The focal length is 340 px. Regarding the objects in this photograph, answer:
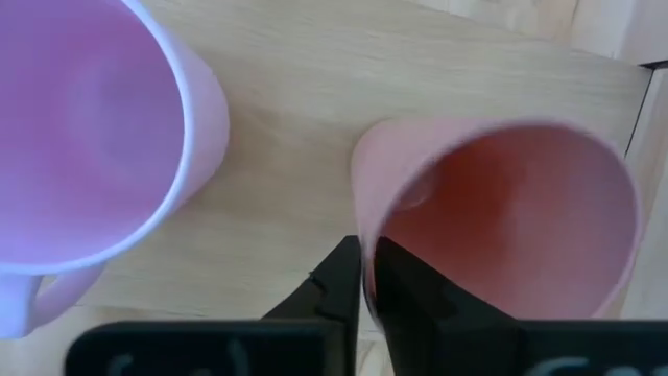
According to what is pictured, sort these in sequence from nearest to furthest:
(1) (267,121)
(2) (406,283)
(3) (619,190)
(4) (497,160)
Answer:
(2) (406,283), (3) (619,190), (4) (497,160), (1) (267,121)

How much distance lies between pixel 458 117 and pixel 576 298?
12.3cm

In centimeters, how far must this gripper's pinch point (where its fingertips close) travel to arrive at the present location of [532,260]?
6.7

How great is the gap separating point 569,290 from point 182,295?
0.633ft

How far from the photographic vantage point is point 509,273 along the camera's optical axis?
0.427 feet

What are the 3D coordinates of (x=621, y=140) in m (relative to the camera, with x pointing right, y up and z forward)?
(0.189, 0.034, 0.223)

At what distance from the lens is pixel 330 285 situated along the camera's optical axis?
0.232ft

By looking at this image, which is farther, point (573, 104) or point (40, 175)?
point (573, 104)

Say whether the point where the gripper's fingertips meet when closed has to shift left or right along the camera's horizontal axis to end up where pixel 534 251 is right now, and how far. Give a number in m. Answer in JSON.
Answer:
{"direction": "right", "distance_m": 0.065}

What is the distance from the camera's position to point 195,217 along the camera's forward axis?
19.2 centimetres

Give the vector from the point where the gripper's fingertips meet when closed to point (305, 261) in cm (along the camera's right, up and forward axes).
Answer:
(-2.9, -2.4, 9.7)

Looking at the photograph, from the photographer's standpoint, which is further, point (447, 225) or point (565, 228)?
point (447, 225)

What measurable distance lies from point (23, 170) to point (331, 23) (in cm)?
15.1

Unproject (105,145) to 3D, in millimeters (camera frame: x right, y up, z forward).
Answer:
(-112, 22, 162)

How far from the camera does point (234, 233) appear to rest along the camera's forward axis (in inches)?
7.75

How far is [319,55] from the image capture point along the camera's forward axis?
18.5 centimetres

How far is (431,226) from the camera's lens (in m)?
0.171

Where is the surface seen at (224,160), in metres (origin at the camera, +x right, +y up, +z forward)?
(-0.062, 0.017, 0.188)

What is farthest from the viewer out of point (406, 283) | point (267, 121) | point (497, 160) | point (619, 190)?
point (267, 121)

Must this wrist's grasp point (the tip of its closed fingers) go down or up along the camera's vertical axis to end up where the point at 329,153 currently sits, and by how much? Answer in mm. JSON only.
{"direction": "up", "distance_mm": 41}

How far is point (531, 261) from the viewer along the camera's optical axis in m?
0.127

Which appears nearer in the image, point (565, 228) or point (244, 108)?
point (565, 228)

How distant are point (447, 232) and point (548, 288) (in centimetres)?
5.2

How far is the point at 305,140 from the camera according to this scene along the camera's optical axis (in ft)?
0.632

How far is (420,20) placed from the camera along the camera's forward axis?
190mm

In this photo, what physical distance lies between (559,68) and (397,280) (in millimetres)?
205

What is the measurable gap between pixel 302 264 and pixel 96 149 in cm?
12.3
